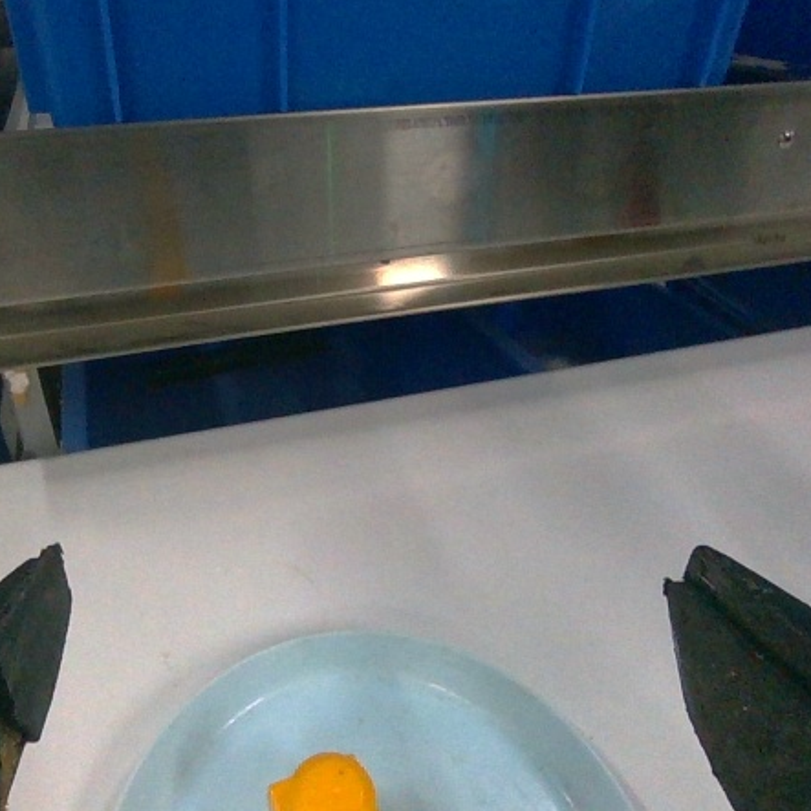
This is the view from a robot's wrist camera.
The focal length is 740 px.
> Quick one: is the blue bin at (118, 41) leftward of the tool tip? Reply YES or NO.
YES
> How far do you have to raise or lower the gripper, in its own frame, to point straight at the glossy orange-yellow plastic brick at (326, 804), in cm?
down 14 centimeters
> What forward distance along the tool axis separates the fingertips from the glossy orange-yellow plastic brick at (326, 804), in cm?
5 centimeters
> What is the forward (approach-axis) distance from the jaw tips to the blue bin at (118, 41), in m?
0.24 meters
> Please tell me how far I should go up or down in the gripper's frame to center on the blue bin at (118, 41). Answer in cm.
up 5 centimeters
